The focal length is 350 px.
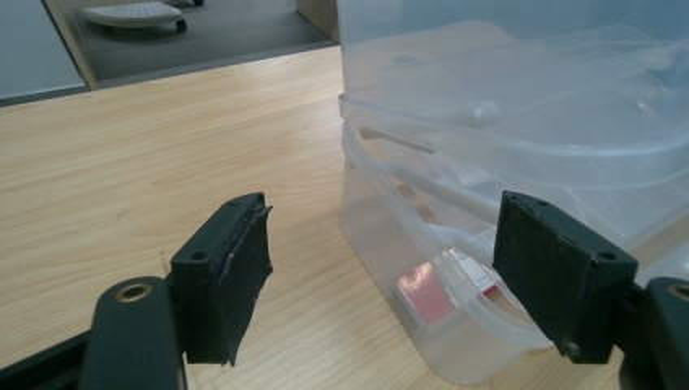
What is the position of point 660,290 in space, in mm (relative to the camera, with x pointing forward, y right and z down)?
(62, 56, 17)

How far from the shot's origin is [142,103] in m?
0.41

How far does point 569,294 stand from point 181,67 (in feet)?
5.56

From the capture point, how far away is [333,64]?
51.6 cm

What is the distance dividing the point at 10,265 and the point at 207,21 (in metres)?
1.87

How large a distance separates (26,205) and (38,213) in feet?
0.05

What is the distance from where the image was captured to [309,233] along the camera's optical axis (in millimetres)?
307

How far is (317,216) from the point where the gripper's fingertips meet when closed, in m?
0.21

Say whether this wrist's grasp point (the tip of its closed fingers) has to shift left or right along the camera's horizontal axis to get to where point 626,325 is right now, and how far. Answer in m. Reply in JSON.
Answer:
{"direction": "right", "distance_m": 0.044}

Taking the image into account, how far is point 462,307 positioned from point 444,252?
0.03 meters

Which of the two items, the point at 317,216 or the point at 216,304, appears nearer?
the point at 216,304

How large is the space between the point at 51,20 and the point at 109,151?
1119mm

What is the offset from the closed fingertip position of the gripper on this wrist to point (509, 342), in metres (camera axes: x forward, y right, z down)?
(0.049, 0.067, 0.061)

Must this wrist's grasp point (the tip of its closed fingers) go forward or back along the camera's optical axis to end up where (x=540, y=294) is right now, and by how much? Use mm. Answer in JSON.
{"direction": "back", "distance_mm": 32}

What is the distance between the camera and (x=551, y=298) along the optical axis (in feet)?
0.26

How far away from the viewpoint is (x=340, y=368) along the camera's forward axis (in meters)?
0.24

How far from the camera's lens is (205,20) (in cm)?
181.1

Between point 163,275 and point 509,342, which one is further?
point 163,275

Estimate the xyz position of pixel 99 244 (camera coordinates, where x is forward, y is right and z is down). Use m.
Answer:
(0.277, -0.194, 0.039)

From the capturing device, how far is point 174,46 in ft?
5.25

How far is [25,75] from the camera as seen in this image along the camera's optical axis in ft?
3.75

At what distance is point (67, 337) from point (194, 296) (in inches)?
9.22

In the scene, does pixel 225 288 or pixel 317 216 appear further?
pixel 317 216

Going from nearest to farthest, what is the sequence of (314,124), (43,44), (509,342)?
(509,342) < (314,124) < (43,44)

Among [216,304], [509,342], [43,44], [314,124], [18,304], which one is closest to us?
[216,304]

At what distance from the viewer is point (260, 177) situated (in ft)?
1.13

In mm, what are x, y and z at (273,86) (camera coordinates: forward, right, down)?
(456, -92, -140)
